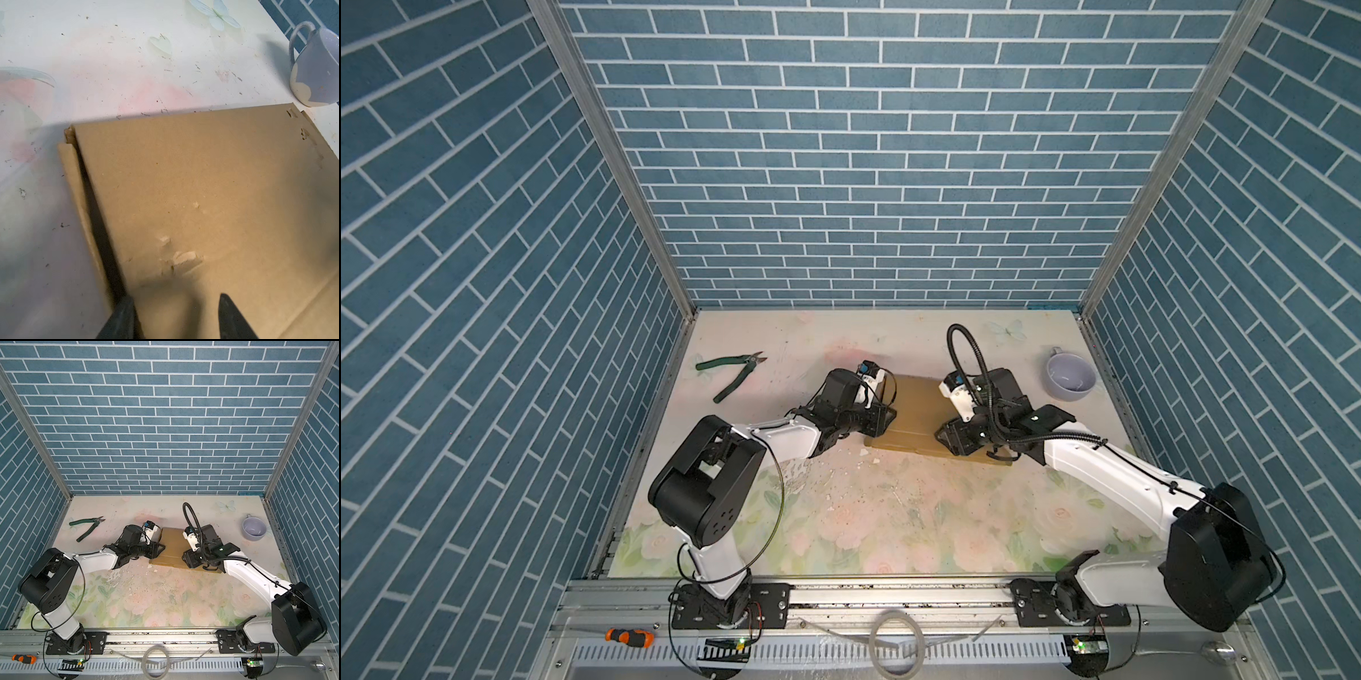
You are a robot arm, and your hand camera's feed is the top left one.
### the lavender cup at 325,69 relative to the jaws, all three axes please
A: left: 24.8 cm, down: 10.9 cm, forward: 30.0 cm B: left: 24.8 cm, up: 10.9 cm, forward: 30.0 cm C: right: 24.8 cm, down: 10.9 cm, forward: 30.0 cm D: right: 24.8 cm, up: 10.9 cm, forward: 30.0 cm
D: right: 24.8 cm, up: 10.9 cm, forward: 30.0 cm

